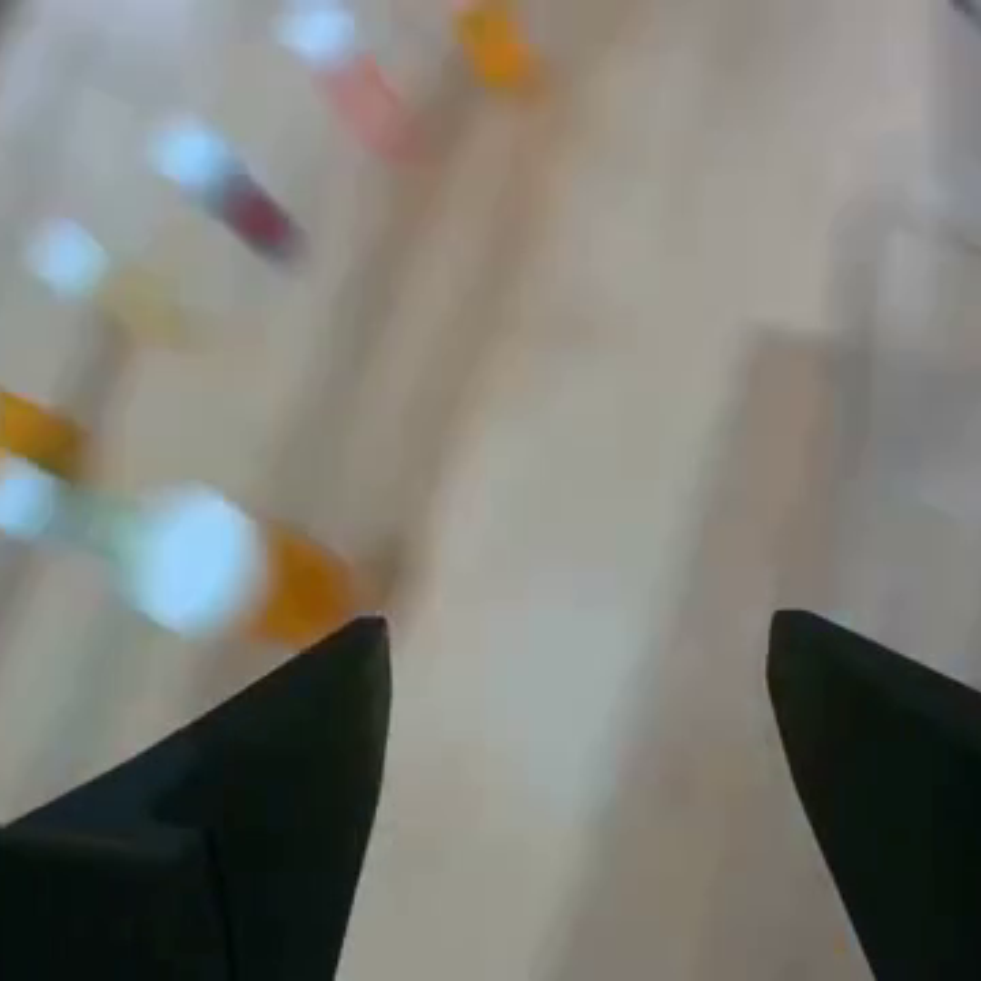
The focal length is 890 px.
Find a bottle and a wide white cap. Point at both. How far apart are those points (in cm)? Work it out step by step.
Bottle: pixel (197, 162), depth ≈ 33.6 cm
Wide white cap: pixel (14, 500), depth ≈ 31.7 cm
Gap across the image ≈ 14.2 cm
Depth gap = 33.6 − 31.7 = 1.9 cm
Total distance = √(gap across the image² + depth gap²) = √(14.2² + 1.9²) = 14.3 cm
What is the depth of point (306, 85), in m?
0.415
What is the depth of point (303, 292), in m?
0.379
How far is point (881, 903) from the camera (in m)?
0.080
